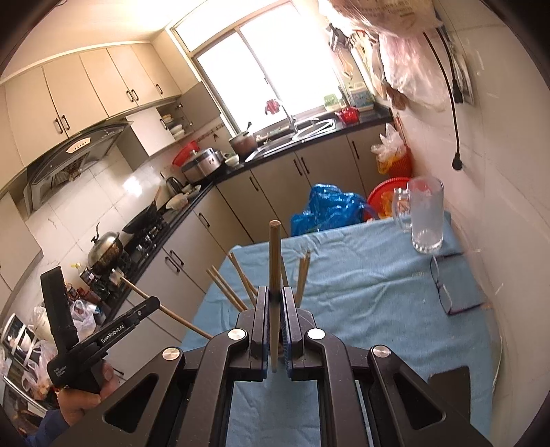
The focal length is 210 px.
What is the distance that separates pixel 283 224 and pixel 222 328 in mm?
1352

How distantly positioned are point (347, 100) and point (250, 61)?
3.138 ft

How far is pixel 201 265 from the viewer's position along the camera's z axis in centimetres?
139.7

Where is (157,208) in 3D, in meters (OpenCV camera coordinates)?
(-1.013, -0.261, 1.679)

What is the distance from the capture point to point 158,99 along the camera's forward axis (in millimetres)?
1373

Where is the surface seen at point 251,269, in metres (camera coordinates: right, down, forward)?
(-0.058, 0.094, 0.629)

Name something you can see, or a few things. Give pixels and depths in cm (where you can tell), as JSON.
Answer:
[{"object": "glass mug", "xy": [424, 216]}, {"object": "blue cloth", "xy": [371, 302], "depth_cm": 36.8}, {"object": "single wooden chopstick", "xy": [274, 275]}]

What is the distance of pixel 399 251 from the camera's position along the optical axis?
42.2 centimetres

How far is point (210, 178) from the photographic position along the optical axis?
1667mm

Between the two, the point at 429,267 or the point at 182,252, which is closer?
the point at 429,267

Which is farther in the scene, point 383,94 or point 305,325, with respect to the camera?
point 383,94

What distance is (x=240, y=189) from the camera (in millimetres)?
1650

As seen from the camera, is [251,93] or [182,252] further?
[251,93]

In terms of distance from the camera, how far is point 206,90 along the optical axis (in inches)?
62.57

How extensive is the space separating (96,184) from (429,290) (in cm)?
192.1

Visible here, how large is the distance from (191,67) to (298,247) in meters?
2.07

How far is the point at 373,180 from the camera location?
1304mm

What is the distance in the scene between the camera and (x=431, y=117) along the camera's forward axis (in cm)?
46.7
